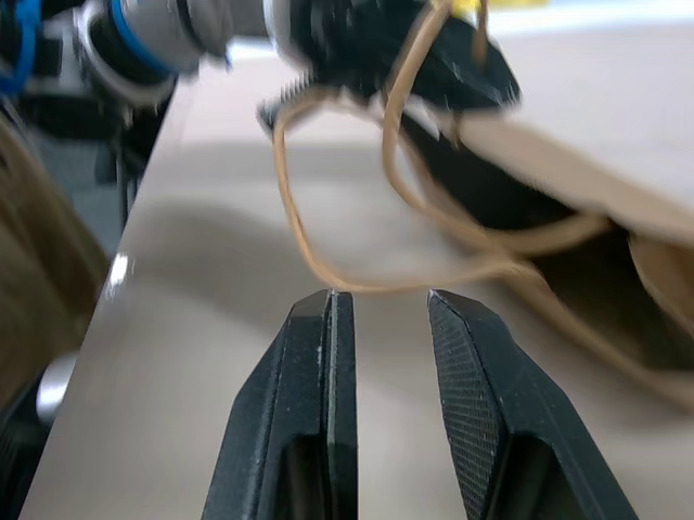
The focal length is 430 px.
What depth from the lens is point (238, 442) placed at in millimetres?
59

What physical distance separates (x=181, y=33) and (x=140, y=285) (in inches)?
6.21

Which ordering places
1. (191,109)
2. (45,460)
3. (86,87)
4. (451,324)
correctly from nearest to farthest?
(451,324) → (45,460) → (86,87) → (191,109)

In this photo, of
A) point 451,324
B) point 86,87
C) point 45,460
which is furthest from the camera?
point 86,87

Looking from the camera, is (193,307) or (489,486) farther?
(193,307)

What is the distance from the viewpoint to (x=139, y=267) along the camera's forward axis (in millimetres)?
296

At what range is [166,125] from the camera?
0.438 m

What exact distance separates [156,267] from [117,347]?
66 millimetres

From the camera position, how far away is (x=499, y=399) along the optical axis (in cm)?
6.2

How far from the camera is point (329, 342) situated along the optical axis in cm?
7.3

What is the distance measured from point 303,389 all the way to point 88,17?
0.936 feet

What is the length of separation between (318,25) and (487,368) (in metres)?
0.183

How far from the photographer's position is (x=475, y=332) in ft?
0.241

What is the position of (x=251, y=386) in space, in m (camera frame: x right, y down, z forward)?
(-0.014, 0.020, 0.066)

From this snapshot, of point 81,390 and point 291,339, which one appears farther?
point 81,390

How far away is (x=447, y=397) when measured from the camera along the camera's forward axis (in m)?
0.083

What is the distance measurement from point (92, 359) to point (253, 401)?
22.2cm

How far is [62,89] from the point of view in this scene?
0.892 ft

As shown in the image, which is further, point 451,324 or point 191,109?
point 191,109

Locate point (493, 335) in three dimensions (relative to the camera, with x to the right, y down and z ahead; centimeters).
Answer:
(2.6, 1.3, 7.4)

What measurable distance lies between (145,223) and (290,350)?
0.301 meters

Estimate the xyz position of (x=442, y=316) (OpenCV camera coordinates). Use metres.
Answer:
(0.021, 0.012, 0.088)

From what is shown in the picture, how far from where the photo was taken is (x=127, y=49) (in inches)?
10.17
